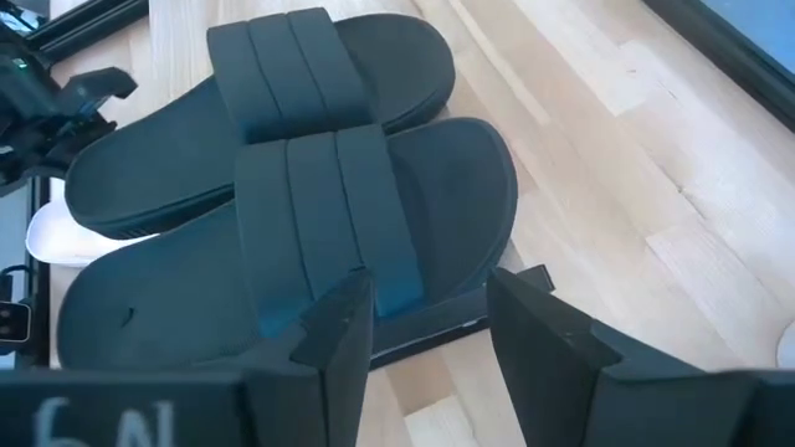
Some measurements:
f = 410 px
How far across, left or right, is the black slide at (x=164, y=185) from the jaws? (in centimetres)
It's 14.7cm left.
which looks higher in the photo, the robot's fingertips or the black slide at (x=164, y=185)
In the photo, the black slide at (x=164, y=185) appears higher than the robot's fingertips.
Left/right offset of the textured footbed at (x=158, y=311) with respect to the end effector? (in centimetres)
Maybe 13.3cm left.
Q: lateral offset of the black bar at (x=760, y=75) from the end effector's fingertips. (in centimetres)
Something like 30.1cm right.
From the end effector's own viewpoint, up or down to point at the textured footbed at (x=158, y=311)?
Move down in the image.
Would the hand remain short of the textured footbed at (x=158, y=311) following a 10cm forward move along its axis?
No
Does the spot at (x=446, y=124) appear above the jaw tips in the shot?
Yes.
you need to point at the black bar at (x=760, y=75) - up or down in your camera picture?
Needs to go up.
